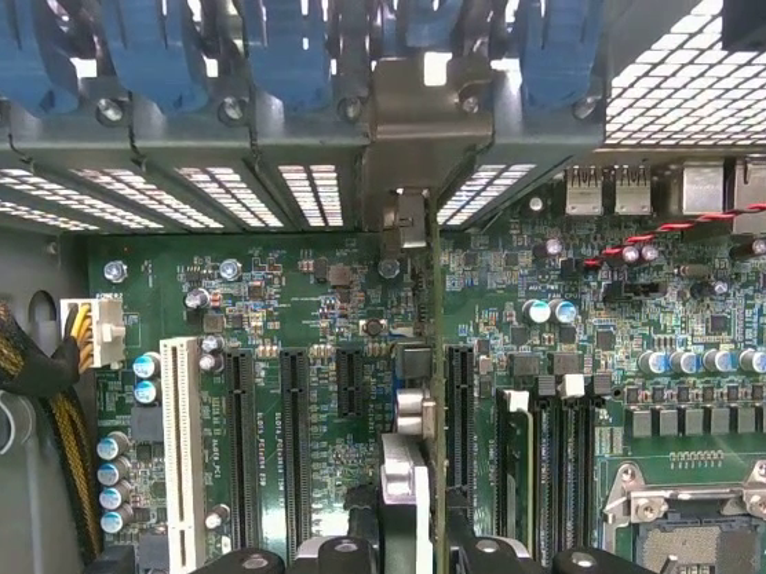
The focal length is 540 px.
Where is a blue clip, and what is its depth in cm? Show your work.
Location: (167, 55)
Edges: (114, 61), (199, 46)
Size in pixels = √((199 - 114)² + (61 - 46)²) = 86 px
Physical size ≈ 1.3 cm
Depth = focal length × physical size / size in pixels = 540 × 1.3 / 86 = 8.2 cm
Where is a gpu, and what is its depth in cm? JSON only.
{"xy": [407, 475], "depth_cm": 13.1}
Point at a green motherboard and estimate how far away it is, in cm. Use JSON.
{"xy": [318, 296], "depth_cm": 20.3}
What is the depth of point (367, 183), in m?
0.121
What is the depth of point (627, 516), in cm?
21.1
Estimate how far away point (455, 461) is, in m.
0.205
